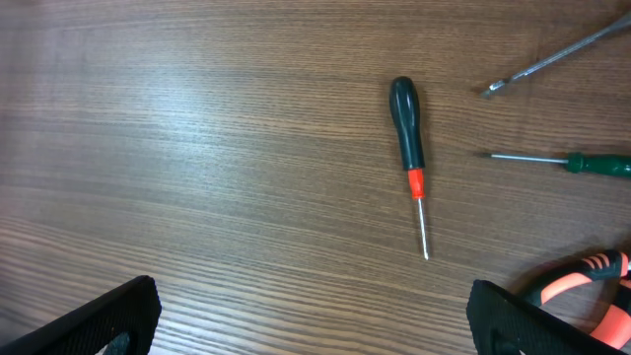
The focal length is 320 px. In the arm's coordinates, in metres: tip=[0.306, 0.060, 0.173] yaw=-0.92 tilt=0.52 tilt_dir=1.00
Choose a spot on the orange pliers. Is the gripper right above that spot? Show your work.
Orange pliers: at (605, 265)
Where the gripper would land: (354, 228)
Gap right in the image ≈ 0.177 m
Gap up in the image ≈ -0.019 m
Image right, in the arm's axes = (cos(yaw), sin(yaw)) = (cos(-0.92), sin(-0.92)) = (0.606, -0.796)
Image up, in the arm's axes = (-sin(yaw), cos(yaw)) = (0.796, 0.606)
Move = gap right * image right + gap up * image up = 0.177 * (0.606, -0.796) + (-0.019) * (0.796, 0.606) = (0.092, -0.152) m
New position = tip + move = (0.306, 0.060) + (0.092, -0.152) = (0.398, -0.092) m
Length of the move = sqrt(0.092^2 + (-0.152)^2) = 0.178 m
Lined up (within 0.02 m)? 0.178 >= 0.02, so no
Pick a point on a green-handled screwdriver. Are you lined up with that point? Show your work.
Green-handled screwdriver: at (607, 164)
Where the gripper would land: (354, 228)
Gap right in the image ≈ 0.181 m
Gap up in the image ≈ 0.053 m
Image right, in the arm's axes = (cos(yaw), sin(yaw)) = (cos(-0.92), sin(-0.92)) = (0.606, -0.796)
Image up, in the arm's axes = (-sin(yaw), cos(yaw)) = (0.796, 0.606)
Move = gap right * image right + gap up * image up = 0.181 * (0.606, -0.796) + 0.053 * (0.796, 0.606) = (0.152, -0.112) m
New position = tip + move = (0.306, 0.060) + (0.152, -0.112) = (0.458, -0.052) m
Length of the move = sqrt(0.152^2 + (-0.112)^2) = 0.189 m
Lined up (within 0.02 m)? 0.189 >= 0.02, so no
